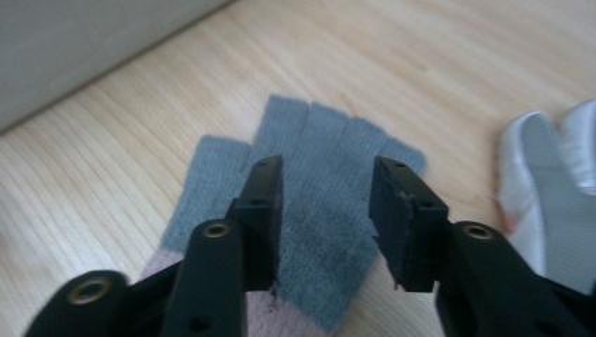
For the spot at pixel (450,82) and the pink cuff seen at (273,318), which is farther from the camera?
the spot at pixel (450,82)
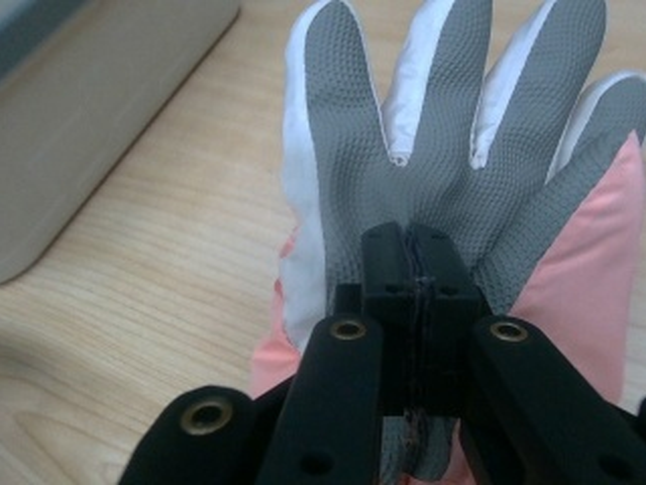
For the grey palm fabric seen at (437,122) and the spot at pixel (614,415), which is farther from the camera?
the grey palm fabric seen at (437,122)
